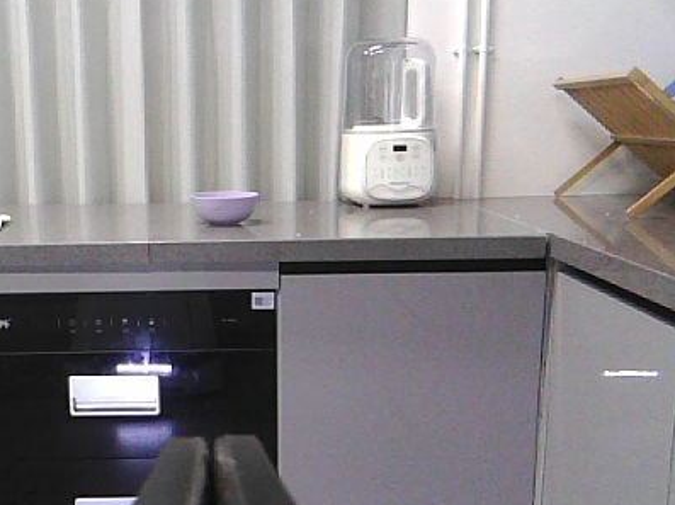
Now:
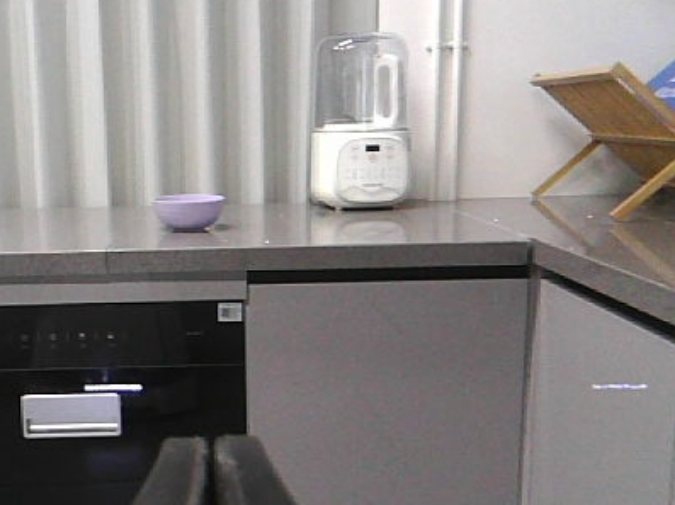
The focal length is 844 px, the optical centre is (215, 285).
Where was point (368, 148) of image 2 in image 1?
[395, 148]
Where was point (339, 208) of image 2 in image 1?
[366, 205]
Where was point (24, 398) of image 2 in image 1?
[71, 379]
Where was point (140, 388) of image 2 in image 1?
[177, 371]
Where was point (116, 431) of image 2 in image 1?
[155, 410]
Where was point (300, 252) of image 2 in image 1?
[328, 245]
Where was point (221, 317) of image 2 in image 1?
[255, 305]
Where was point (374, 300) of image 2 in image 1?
[399, 290]
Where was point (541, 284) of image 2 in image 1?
[557, 277]
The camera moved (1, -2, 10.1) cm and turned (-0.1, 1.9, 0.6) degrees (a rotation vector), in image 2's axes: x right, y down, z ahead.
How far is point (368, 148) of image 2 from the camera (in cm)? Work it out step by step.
Match in image 1: (395, 148)
Lens distortion: small
Without the rotation = (395, 148) rotated by (0.1, -1.9, -0.6) degrees = (365, 146)
Disparity in x = 365 − 368 = -3 px, too small to triangulate
Depth by eye ≈ 174.3 cm
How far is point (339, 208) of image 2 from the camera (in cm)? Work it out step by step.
Match in image 1: (366, 205)
Lens distortion: small
Without the rotation = (366, 205) rotated by (0.1, -1.9, -0.6) degrees = (336, 203)
Disparity in y = 203 − 208 = -5 px, too small to triangulate
Depth by eye ≈ 180.1 cm
